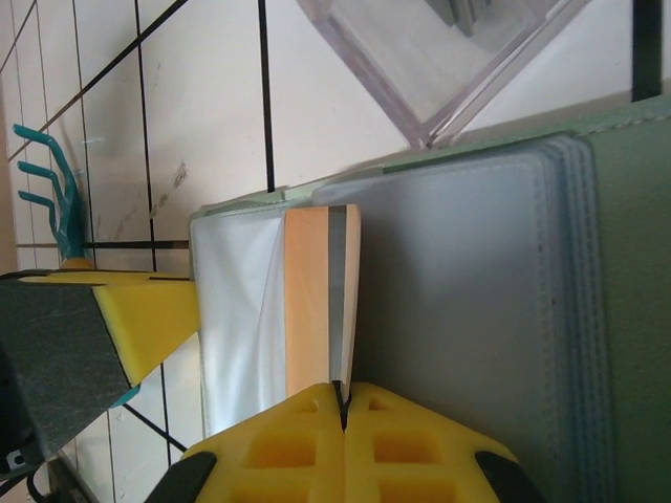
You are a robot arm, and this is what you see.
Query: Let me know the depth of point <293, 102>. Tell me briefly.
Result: Looks like 0.125 m.
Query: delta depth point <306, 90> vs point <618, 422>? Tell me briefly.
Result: Roughly 0.052 m farther from the camera.
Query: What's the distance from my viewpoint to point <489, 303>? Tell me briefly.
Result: I'd estimate 0.080 m.
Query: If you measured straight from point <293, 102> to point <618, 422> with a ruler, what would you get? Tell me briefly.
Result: Best guess: 0.111 m.
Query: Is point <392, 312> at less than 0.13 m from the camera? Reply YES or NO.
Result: YES
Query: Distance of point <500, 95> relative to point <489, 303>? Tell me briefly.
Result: It comes to 0.041 m.
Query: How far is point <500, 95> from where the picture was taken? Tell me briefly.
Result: It's 0.081 m away.
